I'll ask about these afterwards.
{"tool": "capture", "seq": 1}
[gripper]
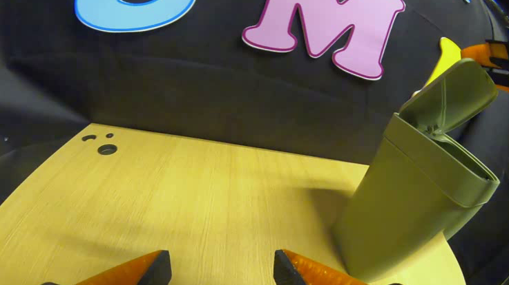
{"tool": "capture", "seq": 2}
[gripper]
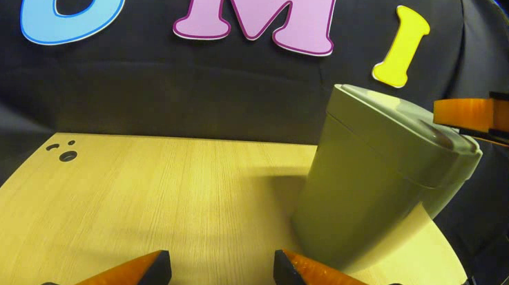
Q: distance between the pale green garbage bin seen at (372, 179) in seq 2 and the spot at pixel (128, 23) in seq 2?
Around 52.2 centimetres
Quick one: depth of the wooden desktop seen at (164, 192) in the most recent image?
Around 42.2 centimetres
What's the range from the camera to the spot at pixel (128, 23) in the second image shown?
Around 34.7 centimetres
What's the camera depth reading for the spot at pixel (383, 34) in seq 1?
Around 41.3 centimetres
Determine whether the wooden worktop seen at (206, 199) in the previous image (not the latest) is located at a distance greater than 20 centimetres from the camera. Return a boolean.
True
